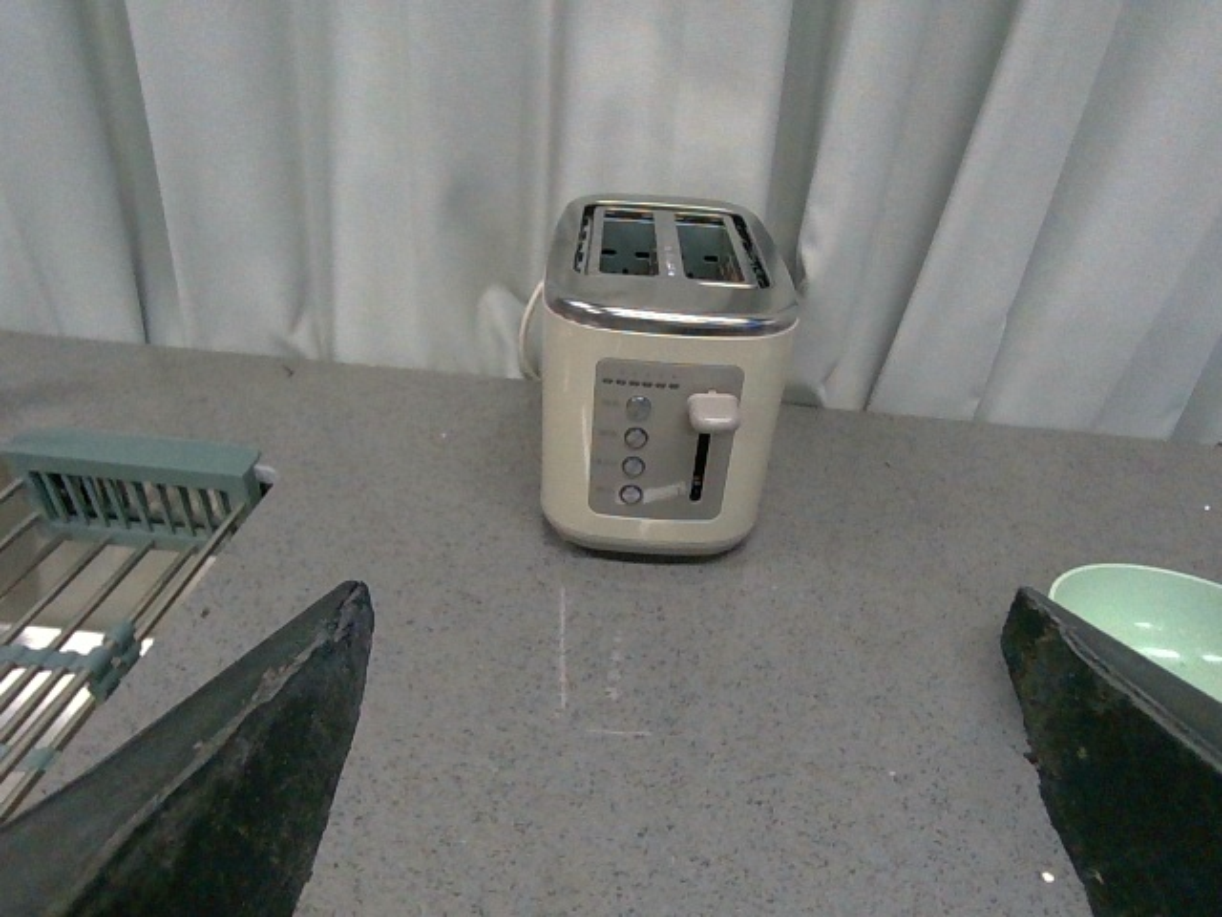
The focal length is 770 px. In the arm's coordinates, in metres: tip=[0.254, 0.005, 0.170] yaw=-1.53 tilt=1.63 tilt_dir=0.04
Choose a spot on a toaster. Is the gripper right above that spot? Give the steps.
Toaster: pixel (669, 291)
Where the gripper would land: below the image
Offset right in the image ~ 0.026 m
Offset up in the image ~ 0.346 m
Image right, in the arm's axes = (cos(yaw), sin(yaw)) = (cos(-1.53), sin(-1.53)) = (0.041, -0.999)
Image up, in the arm's axes = (-sin(yaw), cos(yaw)) = (0.999, 0.041)
Move = offset right * image right + offset up * image up = 0.026 * (0.041, -0.999) + 0.346 * (0.999, 0.041) = (0.347, -0.012) m
Target = tip + move = (0.254, 0.005) + (0.347, -0.012) = (0.601, -0.007) m
Distance to move = sqrt(0.347**2 + (-0.012)**2) = 0.347 m
Lined up (within 0.02 m)? 0.347 >= 0.02, so no
